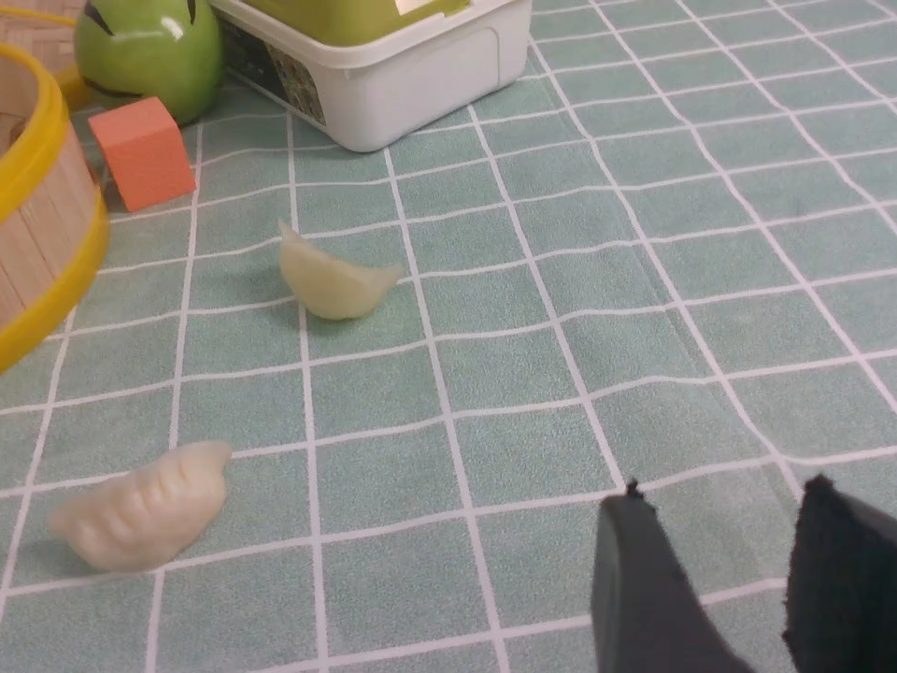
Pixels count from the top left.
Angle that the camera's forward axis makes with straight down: 47 degrees
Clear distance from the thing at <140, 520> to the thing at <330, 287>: 3 in
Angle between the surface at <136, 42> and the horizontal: 50 degrees
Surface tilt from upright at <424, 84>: 7 degrees
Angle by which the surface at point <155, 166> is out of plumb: 3 degrees
